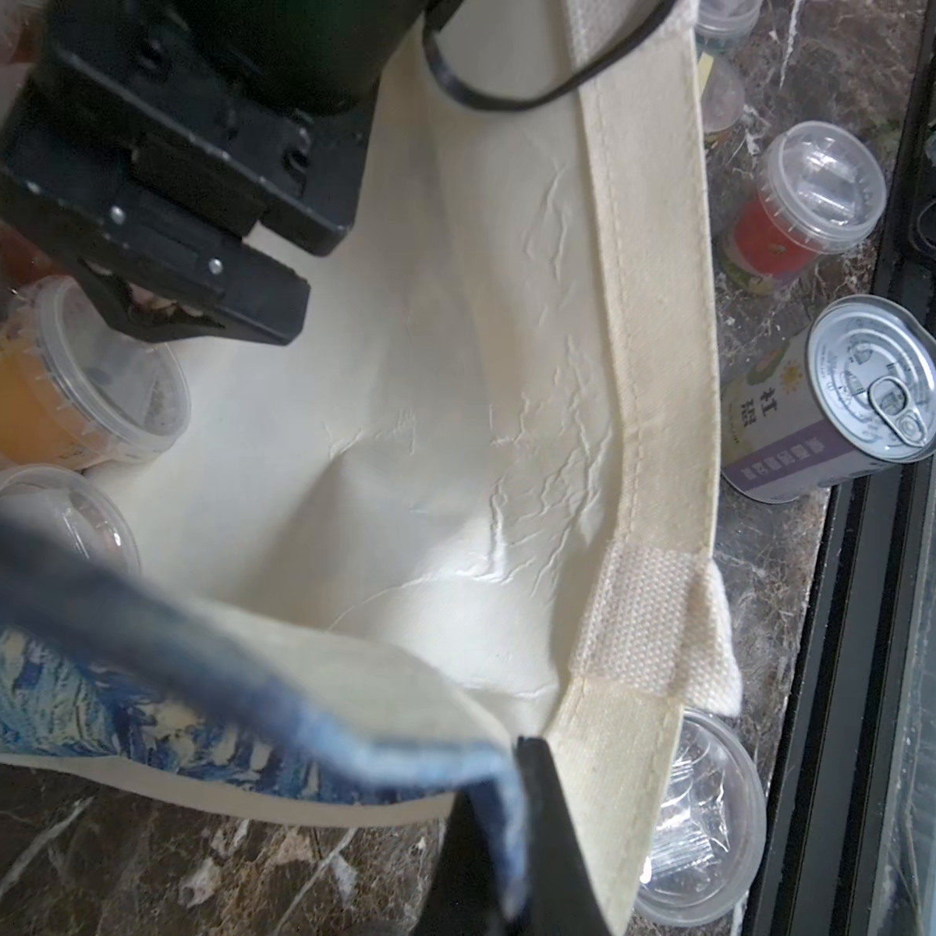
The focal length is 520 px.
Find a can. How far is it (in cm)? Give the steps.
Location: (844, 404)
Endpoints: (807, 328), (853, 476)
Apparent size = √((853 - 807)² + (476 - 328)²) = 155 px
Physical size ≈ 6.6 cm
Distance = focal length × physical size / apparent size = 520 × 6.6 / 155 = 22.1 cm
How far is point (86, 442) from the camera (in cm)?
19.9
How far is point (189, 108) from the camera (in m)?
0.109
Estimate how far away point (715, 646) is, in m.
0.146
